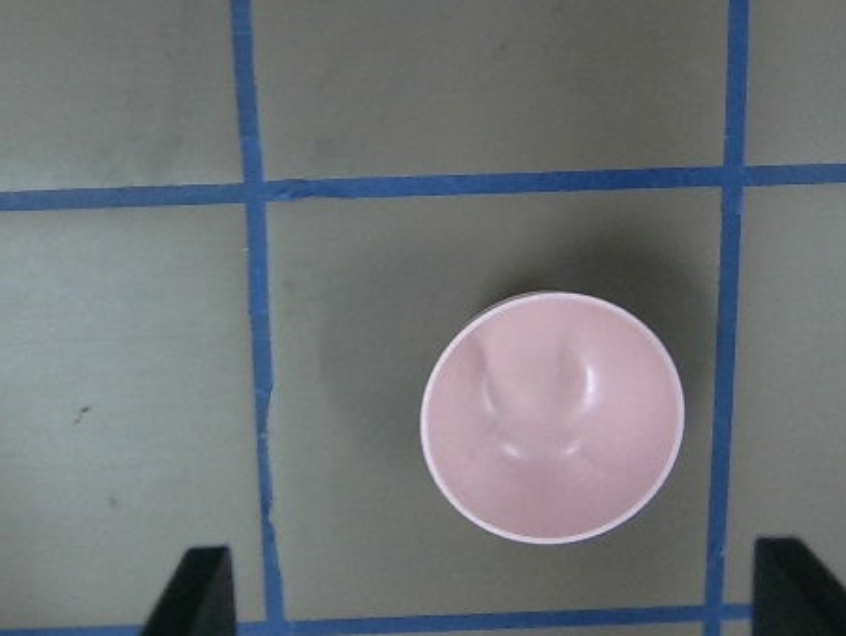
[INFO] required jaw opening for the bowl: 0.119 m
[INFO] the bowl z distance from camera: 0.446 m
